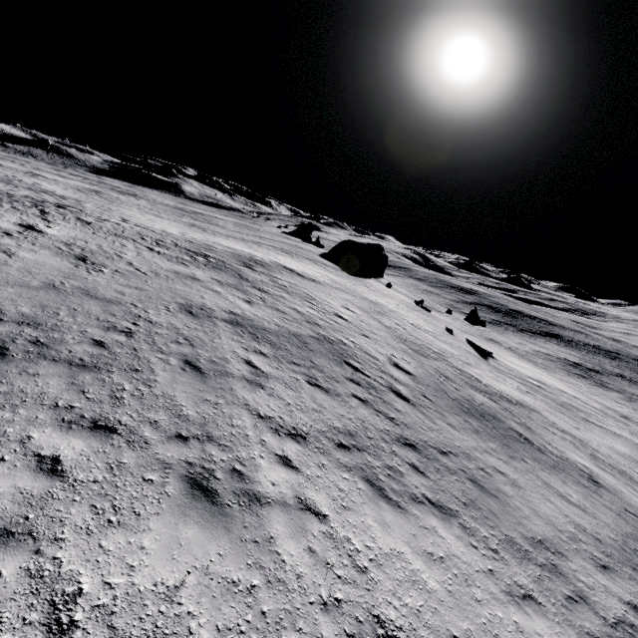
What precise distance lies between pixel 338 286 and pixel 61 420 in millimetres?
27931

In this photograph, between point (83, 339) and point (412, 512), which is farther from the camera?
point (83, 339)

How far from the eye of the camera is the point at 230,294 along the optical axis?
1650 cm

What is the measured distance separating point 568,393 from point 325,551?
4013 cm

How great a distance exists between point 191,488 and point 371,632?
348 cm

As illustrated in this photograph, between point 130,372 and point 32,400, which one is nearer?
point 32,400

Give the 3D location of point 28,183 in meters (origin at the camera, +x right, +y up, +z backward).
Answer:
(-36.49, 16.96, -40.06)

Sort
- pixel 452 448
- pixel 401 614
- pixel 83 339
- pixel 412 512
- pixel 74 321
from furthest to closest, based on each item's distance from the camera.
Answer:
pixel 452 448 → pixel 74 321 → pixel 83 339 → pixel 412 512 → pixel 401 614

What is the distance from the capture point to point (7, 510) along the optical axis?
13.8 feet

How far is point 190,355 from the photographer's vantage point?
9484 mm

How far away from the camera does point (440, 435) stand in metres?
11.6

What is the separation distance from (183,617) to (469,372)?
66.0 feet

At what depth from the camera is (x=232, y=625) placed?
3.98 meters

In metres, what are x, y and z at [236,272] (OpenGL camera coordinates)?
(-5.51, 3.11, -21.38)

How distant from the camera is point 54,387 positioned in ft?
21.4

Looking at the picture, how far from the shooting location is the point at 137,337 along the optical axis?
9359mm

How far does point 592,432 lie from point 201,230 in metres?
43.7

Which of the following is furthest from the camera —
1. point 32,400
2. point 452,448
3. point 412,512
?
point 452,448

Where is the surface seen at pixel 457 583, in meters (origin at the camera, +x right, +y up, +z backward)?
(2.66, -5.09, -6.14)

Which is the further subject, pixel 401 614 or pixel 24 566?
pixel 401 614

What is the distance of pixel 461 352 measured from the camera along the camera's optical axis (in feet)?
90.3

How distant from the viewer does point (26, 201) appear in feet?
74.4

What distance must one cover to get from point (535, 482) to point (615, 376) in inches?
2700
